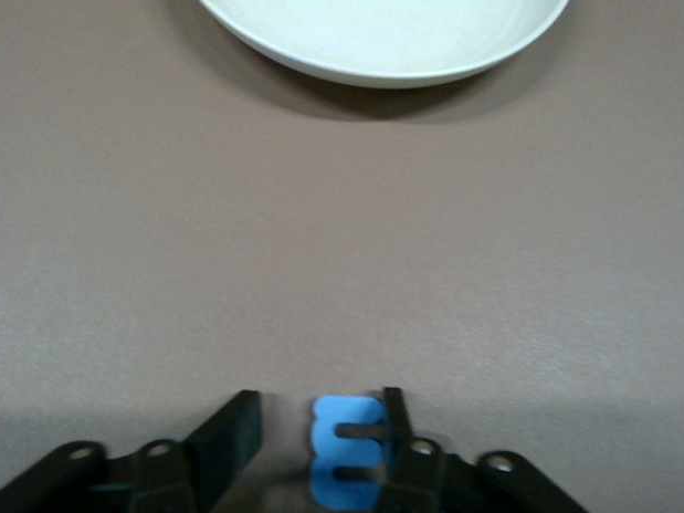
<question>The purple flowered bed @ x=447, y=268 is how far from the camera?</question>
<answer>I don't see any purple flowered bed in this image.</answer>
